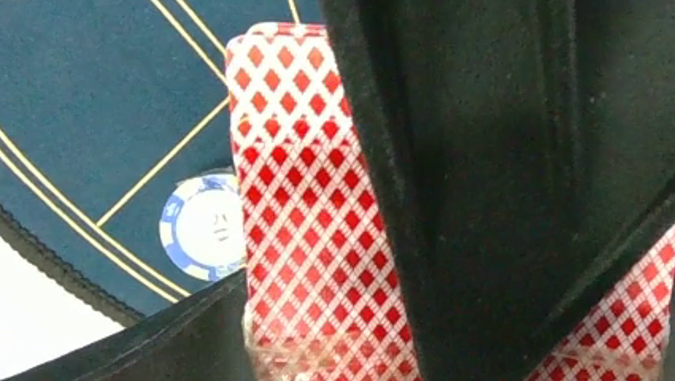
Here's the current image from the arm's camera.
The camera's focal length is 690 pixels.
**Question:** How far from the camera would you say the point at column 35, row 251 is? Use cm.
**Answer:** 28

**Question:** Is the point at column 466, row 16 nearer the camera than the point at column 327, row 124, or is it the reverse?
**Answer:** point at column 466, row 16

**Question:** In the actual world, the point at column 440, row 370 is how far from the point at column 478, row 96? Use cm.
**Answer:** 4

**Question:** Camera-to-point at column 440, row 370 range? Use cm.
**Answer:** 10

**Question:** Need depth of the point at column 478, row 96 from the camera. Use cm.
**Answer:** 8

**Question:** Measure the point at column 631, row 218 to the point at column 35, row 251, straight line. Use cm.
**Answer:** 25

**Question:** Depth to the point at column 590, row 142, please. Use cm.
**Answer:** 8

